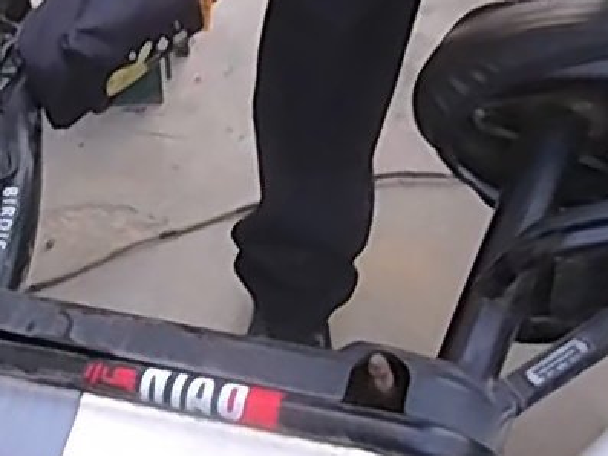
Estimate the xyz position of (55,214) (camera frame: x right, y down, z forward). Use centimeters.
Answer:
(-33.9, -1.9, 119.4)

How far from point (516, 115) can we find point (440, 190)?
0.38 m

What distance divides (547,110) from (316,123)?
207 millimetres

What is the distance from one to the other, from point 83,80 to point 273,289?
11.83 inches

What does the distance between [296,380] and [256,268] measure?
36.2 centimetres

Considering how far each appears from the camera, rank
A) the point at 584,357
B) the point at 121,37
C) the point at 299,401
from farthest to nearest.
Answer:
the point at 121,37
the point at 584,357
the point at 299,401

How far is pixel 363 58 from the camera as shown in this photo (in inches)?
35.02

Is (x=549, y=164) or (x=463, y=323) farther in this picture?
(x=549, y=164)

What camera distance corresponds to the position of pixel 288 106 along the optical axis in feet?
2.96

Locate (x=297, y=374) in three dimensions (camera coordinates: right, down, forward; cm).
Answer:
(-0.6, 10.3, 63.0)

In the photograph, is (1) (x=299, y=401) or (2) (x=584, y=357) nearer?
(1) (x=299, y=401)

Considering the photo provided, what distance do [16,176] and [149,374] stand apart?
34.5 centimetres

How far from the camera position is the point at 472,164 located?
33.33 inches

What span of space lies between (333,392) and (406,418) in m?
0.05

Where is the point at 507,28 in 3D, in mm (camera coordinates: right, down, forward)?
(161, -162, 809)

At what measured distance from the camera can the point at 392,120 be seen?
1.27 metres

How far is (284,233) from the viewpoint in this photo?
954 mm

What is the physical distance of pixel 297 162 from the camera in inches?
36.33

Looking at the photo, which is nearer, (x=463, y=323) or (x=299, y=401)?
(x=299, y=401)

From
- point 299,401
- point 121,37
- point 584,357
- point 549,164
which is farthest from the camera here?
point 121,37

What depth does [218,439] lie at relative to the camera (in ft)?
2.02

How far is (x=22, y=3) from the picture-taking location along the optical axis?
101.7 centimetres

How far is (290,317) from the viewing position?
0.98 metres
